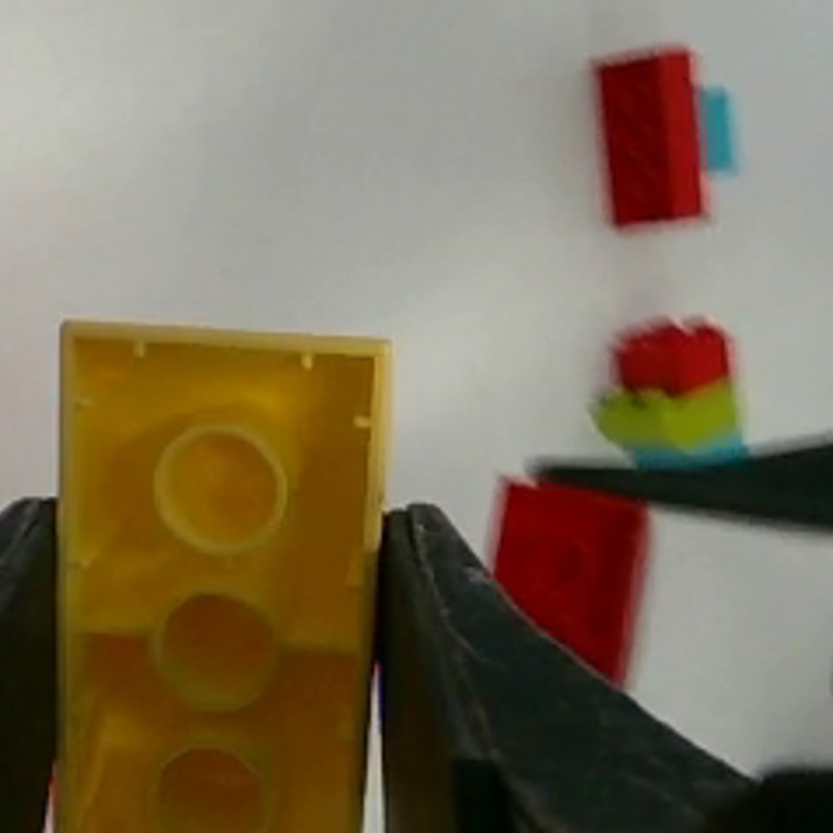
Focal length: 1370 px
**Question:** Length of the red lego at column 649, row 110 in inches? Leave out the unit.
**Answer:** 2.4

**Question:** With the gripper opened to 2.7 inches, will the red lego at column 649, row 110 fit between the fingers?
**Answer:** Yes

**Question:** Which object has the greater depth, the red lego at column 649, row 110 or the yellow brick at column 222, row 453?
**Answer:** red lego

